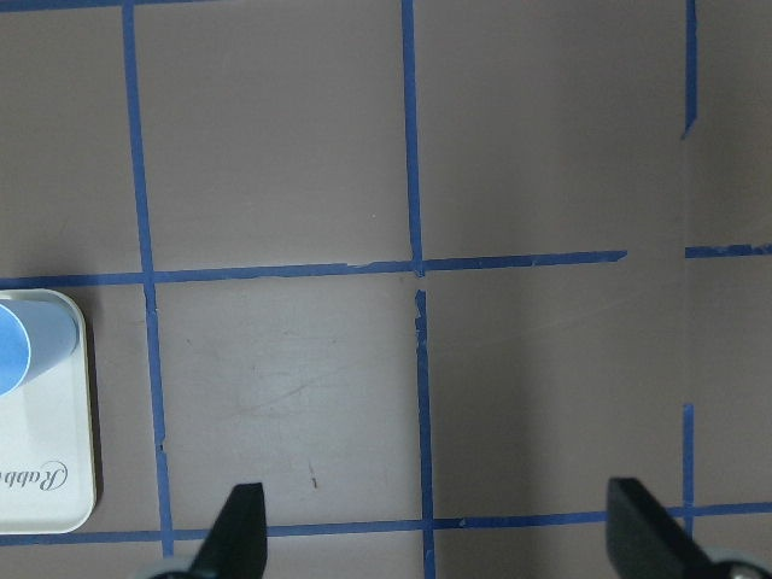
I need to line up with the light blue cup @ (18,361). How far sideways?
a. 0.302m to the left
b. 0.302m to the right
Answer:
a
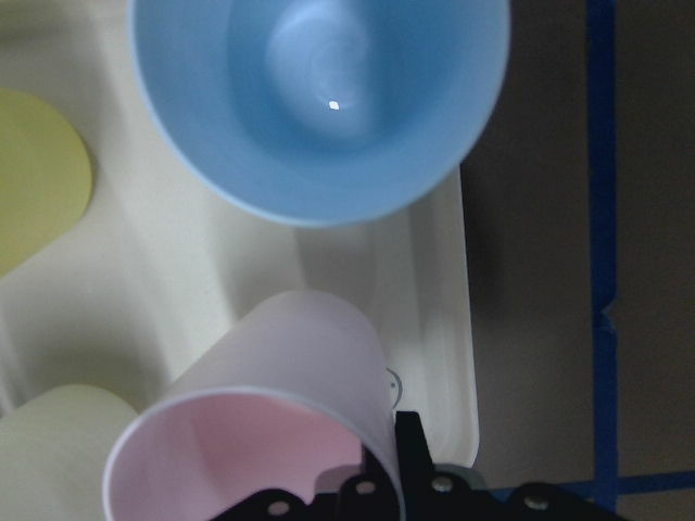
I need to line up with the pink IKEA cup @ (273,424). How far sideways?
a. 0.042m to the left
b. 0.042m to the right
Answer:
a
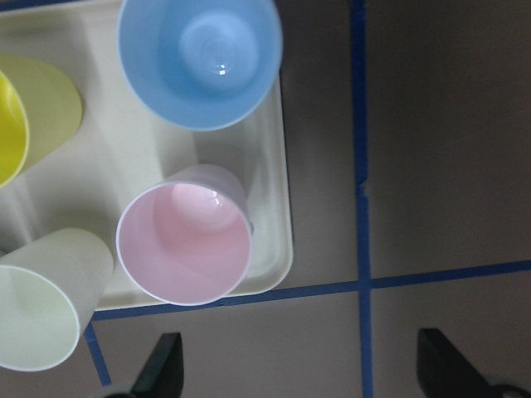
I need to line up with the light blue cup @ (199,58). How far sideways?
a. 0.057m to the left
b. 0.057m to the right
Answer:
a
